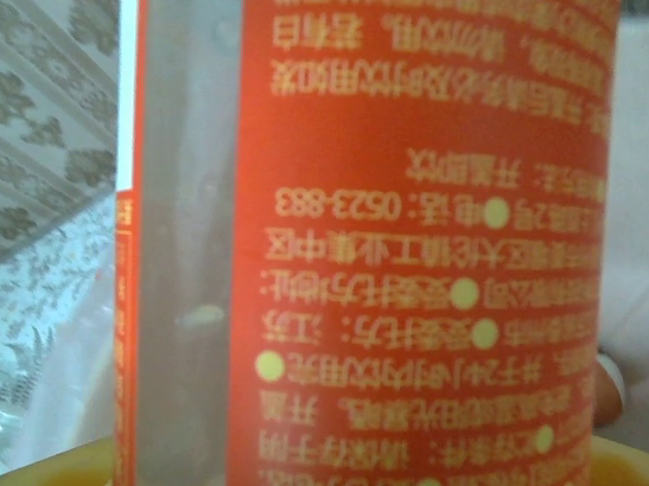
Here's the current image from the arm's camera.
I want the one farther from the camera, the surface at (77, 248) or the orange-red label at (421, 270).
surface at (77, 248)

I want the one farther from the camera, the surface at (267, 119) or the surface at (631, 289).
surface at (631, 289)

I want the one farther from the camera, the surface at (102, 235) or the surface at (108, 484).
surface at (102, 235)

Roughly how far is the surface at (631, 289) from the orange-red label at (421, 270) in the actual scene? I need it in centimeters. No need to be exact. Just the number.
22

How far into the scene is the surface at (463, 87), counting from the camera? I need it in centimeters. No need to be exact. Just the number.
5

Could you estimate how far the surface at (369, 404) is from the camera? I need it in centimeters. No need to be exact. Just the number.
5

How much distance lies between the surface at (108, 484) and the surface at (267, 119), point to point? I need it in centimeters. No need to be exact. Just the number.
5

